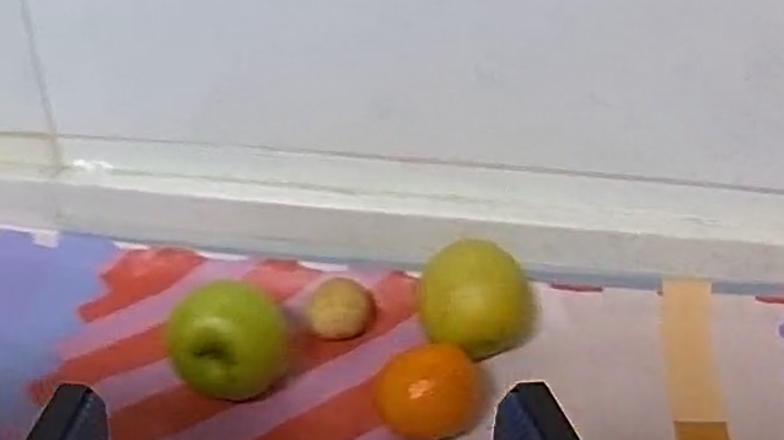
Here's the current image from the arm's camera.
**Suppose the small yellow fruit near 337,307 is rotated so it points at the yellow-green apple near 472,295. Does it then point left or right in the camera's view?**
right

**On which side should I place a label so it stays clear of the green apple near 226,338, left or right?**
right

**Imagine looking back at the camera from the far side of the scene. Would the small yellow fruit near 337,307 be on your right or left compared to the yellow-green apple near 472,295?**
right

